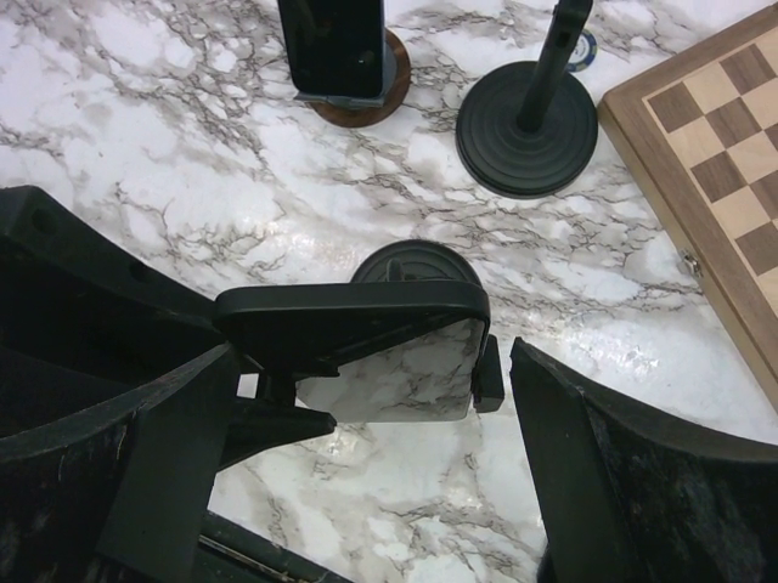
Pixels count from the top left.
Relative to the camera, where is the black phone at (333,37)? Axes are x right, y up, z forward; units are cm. (-4.0, 17.7, 32.5)
